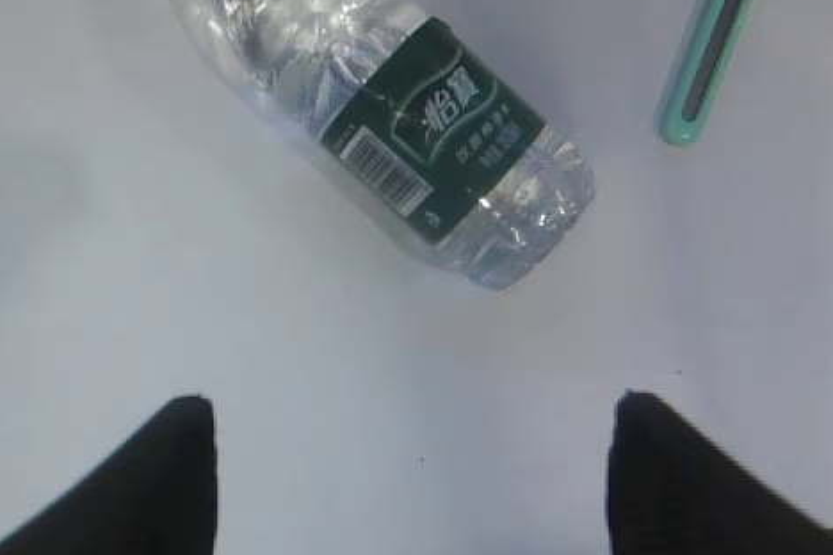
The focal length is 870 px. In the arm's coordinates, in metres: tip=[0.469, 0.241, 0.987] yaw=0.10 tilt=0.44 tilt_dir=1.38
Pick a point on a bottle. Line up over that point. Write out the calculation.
Bottle: at (312, 32)
Spot straight below the gripper: (331, 337)
Offset right in the picture ≈ -0.010 m
Offset up in the picture ≈ 0.103 m
Picture right, in the arm's axes = (cos(yaw), sin(yaw)) = (cos(0.10), sin(0.10)) = (0.995, 0.100)
Picture up, in the arm's axes = (-sin(yaw), cos(yaw)) = (-0.100, 0.995)
Move = offset right × picture right + offset up × picture up = -0.010 × (0.995, 0.100) + 0.103 × (-0.100, 0.995) = (-0.020, 0.101) m
Target = tip + move = (0.469, 0.241) + (-0.020, 0.101) = (0.449, 0.342) m
Distance to move = √((-0.020)² + 0.101²) = 0.103 m
Lined up to begin with (within 0.02 m)? 0.103 ≥ 0.02, so no
